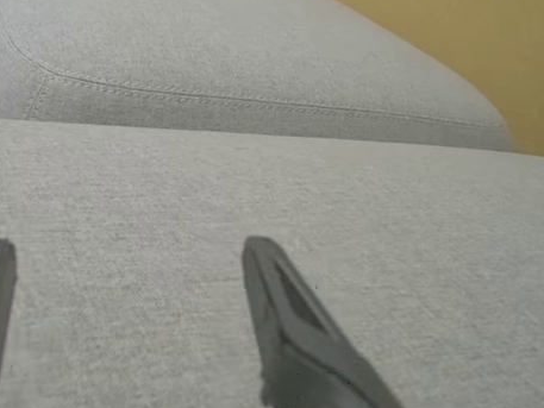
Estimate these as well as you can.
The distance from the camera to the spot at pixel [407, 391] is 16.1 cm.
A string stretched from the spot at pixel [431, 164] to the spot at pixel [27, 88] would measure 27.7 cm.
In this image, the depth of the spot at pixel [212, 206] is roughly 21.7 cm.
